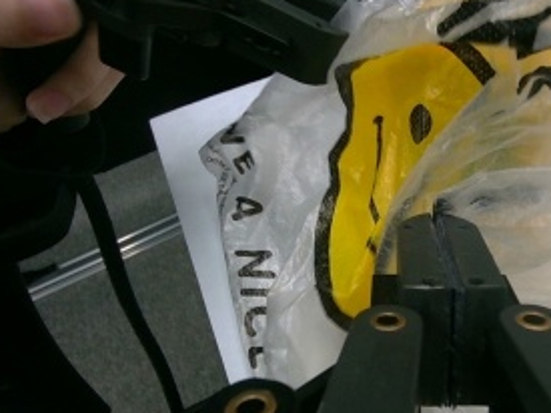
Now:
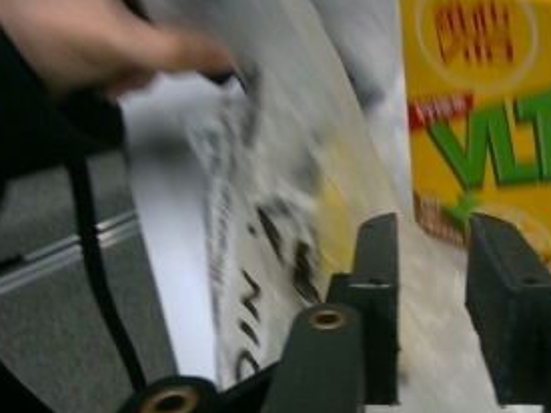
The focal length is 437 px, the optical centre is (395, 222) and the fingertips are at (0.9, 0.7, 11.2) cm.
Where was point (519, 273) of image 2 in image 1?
[468, 274]
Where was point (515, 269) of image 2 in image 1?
[465, 269]
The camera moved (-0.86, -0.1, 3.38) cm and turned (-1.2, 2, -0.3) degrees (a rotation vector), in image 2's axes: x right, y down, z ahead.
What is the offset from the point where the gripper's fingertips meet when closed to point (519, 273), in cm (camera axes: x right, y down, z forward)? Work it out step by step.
Same point in image 1: (468, 274)
Lens distortion: small
Without the rotation = (468, 274) rotated by (1.2, -2, 0.3) degrees = (452, 265)
Parallax in x = 452 − 519 = -67 px
Pixels from centre = 452 − 395 = 57 px
Depth = (focal length × move right − pixels from centre × move ahead) / parallax = (437 × (-0.86) − 57 × 3.38) / (-67) = (-375.82 − 192.66) / (-67) = -568.48 / (-67) = 8.5 cm
Right of the camera = (x − centre x) × depth / focal length = (519 − 395) × 8.5 / 437 = 2.4 cm
Down from the camera = (y − centre y) × depth / focal length = (273 − 222) × 8.5 / 437 = 1.0 cm
From the fingertips = (right, down, depth) − fingertips = (2.4, 1.0, 8.5) − (0.9, 0.7, 11.2) = (1.5, 0.3, -2.7) cm
Would the fingertips close on that exact spot? maybe
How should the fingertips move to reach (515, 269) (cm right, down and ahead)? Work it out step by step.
Same point in image 1: (465, 269)
Lens distortion: small
Without the rotation = (465, 269) rotated by (1.2, -2, 0.3) degrees = (449, 260)
Parallax in x = 449 − 515 = -66 px
Pixels from centre = 449 − 395 = 54 px
Depth = (focal length × move right − pixels from centre × move ahead) / parallax = (437 × (-0.86) − 54 × 3.38) / (-66) = (-375.82 − 182.52) / (-66) = -558.34 / (-66) = 8.5 cm
Right of the camera = (x − centre x) × depth / focal length = (515 − 395) × 8.5 / 437 = 2.3 cm
Down from the camera = (y − centre y) × depth / focal length = (269 − 222) × 8.5 / 437 = 0.9 cm
From the fingertips = (right, down, depth) − fingertips = (2.3, 0.9, 8.5) − (0.9, 0.7, 11.2) = (1.4, 0.2, -2.7) cm
Would the fingertips close on that exact spot? maybe
